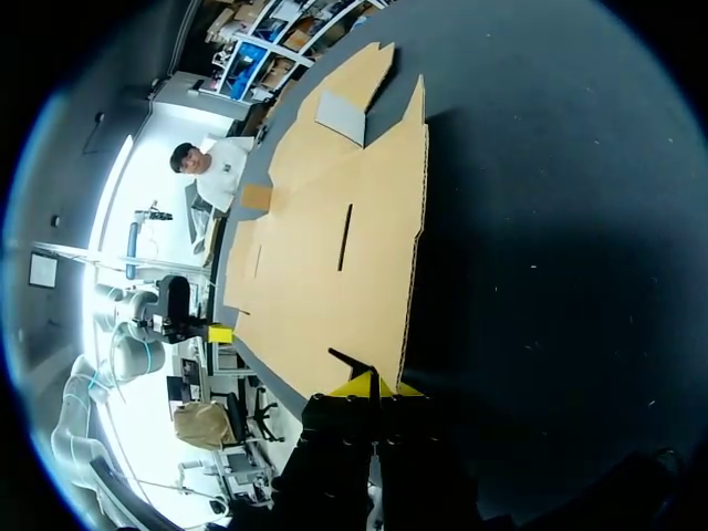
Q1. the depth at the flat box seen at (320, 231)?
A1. 17.0 cm

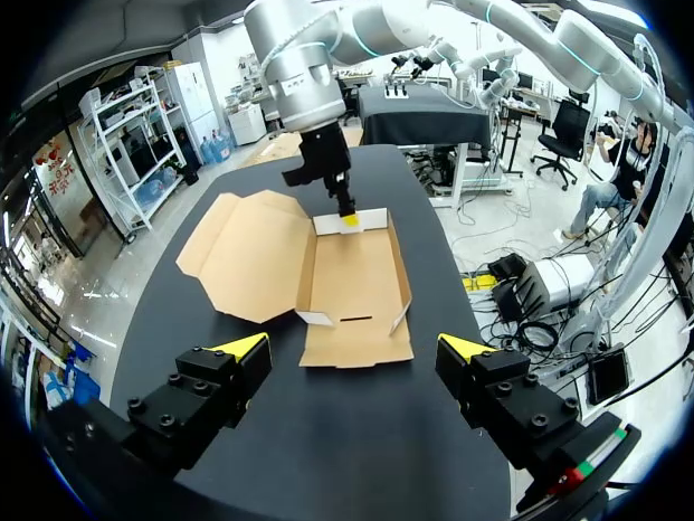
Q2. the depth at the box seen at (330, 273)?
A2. 38.2 cm

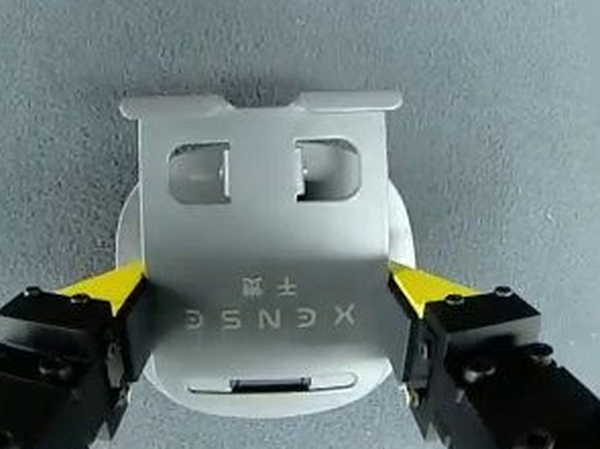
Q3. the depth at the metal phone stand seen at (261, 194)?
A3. 9.9 cm

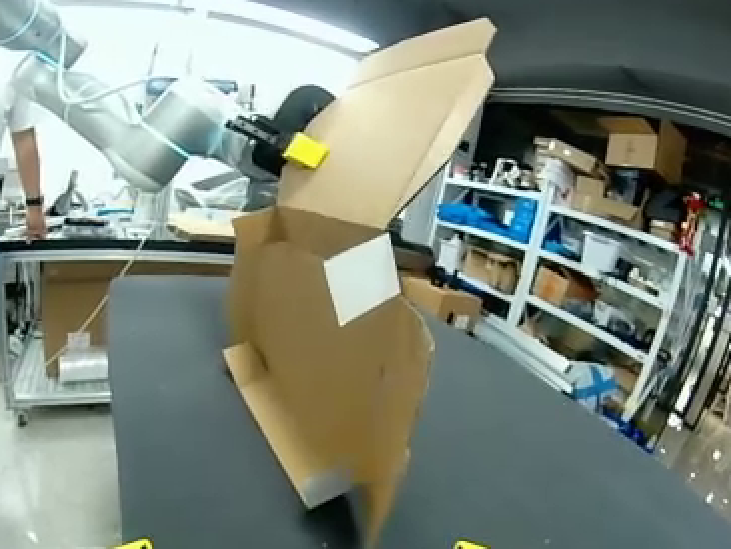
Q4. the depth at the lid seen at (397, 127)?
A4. 27.0 cm

